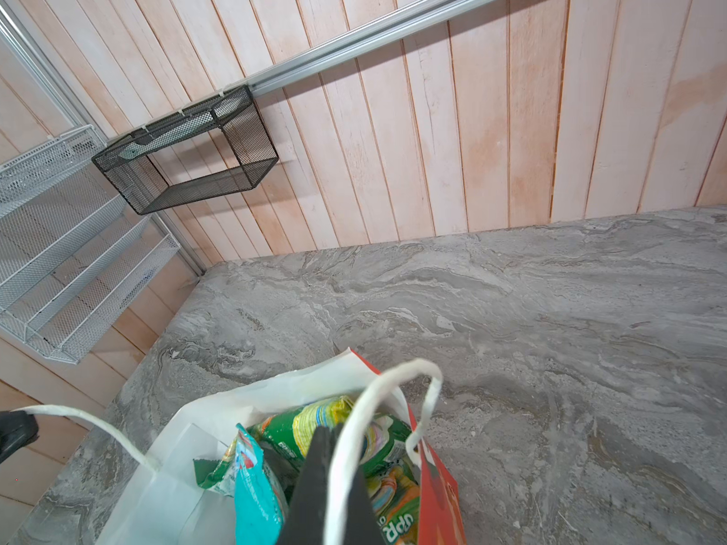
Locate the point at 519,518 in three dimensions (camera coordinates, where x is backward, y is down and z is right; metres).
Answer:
(-0.333, 0.234, 0.155)

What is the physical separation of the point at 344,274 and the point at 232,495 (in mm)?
474

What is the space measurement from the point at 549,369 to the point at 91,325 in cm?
78.1

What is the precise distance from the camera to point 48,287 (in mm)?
562

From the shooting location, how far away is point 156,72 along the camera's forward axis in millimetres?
558

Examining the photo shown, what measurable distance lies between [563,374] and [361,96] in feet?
1.619

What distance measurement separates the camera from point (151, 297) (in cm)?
77.9

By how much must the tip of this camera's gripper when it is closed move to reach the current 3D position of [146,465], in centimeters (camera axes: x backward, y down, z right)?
(-11.3, 8.4, -14.7)

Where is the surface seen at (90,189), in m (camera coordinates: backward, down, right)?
(-0.644, -0.185, -0.646)

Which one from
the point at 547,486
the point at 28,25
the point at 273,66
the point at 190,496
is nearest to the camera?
the point at 190,496

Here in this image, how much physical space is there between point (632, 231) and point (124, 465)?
92.8cm

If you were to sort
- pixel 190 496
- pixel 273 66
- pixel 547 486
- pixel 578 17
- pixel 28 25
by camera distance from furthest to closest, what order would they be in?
pixel 28 25 → pixel 273 66 → pixel 578 17 → pixel 547 486 → pixel 190 496

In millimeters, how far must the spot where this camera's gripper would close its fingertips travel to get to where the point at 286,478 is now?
142

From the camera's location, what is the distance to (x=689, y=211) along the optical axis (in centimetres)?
53.8

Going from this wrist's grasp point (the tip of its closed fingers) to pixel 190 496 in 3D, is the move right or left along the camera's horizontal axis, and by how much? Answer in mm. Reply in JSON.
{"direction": "left", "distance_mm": 124}

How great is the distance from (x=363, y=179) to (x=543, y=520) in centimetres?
53.8

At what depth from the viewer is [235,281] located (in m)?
0.792

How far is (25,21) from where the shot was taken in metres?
0.526

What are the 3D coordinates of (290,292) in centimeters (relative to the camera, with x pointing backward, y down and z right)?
(-69.0, 4.2, -17.4)

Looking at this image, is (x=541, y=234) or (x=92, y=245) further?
(x=92, y=245)

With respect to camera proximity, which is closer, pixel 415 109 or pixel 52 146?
pixel 415 109

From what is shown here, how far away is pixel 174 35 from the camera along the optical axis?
511mm

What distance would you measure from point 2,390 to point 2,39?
64.9 centimetres

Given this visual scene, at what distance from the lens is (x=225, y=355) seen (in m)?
0.609

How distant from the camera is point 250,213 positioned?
74.3cm

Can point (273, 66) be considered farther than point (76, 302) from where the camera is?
No

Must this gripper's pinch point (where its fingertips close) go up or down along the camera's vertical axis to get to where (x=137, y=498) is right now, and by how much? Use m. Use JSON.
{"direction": "down", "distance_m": 0.104}
